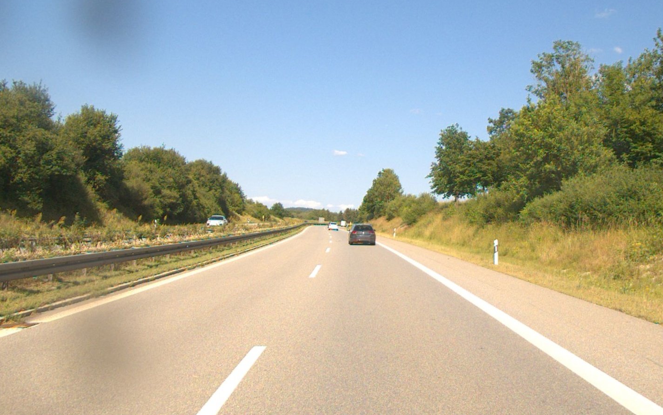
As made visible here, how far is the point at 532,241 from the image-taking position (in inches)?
1512

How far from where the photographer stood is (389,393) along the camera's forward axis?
6768 millimetres

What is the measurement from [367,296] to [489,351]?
6.65 meters

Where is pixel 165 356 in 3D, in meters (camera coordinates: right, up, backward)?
(-1.90, -1.62, -8.73)

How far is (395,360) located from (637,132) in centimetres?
5636

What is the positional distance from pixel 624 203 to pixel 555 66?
46045mm

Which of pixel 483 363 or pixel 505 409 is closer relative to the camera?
pixel 505 409

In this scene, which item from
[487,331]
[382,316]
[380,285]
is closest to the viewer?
[487,331]

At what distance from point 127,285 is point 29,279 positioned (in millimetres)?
2797

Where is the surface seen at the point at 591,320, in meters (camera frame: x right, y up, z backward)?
(4.06, -1.68, -11.48)

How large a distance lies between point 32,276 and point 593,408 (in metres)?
10.8

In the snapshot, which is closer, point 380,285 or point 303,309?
point 303,309

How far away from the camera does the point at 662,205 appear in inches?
1094

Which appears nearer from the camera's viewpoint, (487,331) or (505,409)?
(505,409)

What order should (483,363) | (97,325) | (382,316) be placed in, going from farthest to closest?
1. (382,316)
2. (97,325)
3. (483,363)

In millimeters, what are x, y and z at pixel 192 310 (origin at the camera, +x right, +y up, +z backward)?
(-2392, -1699, -13143)

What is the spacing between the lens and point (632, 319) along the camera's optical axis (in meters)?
11.7

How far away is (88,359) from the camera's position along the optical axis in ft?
27.9

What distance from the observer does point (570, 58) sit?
2912 inches

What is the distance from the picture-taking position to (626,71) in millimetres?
61654

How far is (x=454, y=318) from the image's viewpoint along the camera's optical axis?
11945 mm

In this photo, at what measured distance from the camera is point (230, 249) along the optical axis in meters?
35.9

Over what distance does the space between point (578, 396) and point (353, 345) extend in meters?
3.37
